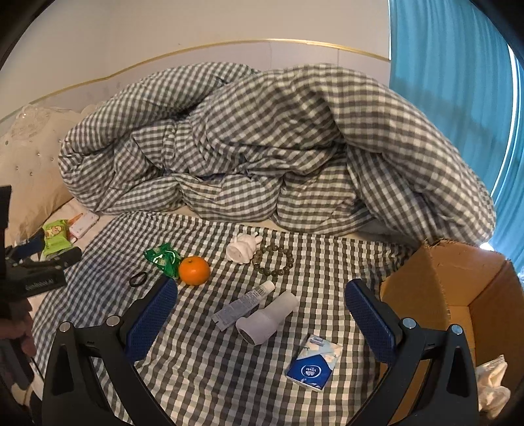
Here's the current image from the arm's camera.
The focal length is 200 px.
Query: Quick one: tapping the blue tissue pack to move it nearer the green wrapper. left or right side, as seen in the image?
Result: right
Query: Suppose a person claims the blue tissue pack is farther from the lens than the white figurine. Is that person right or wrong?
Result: wrong
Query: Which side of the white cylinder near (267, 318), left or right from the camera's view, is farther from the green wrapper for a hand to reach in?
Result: right
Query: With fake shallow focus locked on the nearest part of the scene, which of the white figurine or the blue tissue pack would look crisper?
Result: the blue tissue pack
